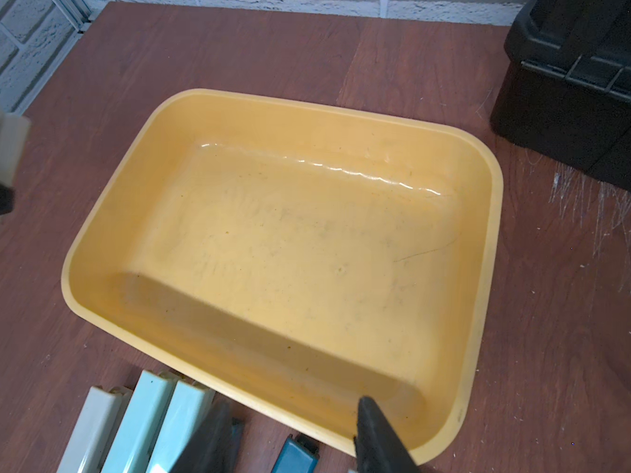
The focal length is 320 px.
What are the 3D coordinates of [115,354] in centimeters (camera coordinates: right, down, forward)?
(-20.5, 11.2, 31.1)

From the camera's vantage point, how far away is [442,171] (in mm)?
312

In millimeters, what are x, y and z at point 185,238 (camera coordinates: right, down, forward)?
(-147, 2, 348)

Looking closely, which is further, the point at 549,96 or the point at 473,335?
the point at 549,96

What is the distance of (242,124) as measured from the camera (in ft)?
1.19

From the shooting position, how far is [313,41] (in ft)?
1.49

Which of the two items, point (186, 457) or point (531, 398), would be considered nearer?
point (186, 457)

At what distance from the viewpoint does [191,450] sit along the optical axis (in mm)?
71

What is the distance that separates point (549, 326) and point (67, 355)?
460 millimetres

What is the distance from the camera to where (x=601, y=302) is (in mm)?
278

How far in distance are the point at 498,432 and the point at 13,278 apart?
0.53m

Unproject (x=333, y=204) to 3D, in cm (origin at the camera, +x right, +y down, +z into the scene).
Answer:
(1.8, -3.2, 34.2)

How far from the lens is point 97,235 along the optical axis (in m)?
0.31

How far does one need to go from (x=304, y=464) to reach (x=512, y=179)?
12.23 inches

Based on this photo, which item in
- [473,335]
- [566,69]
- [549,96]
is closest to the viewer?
[473,335]

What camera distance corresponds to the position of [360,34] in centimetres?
44.9

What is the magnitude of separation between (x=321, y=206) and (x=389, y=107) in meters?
0.15

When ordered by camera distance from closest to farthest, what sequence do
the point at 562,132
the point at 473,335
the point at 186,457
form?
the point at 186,457, the point at 473,335, the point at 562,132

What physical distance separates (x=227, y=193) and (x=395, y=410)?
0.27 m

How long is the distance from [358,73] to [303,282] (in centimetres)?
27.1

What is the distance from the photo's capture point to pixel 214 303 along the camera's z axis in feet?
1.04

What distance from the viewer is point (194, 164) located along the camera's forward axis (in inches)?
15.21
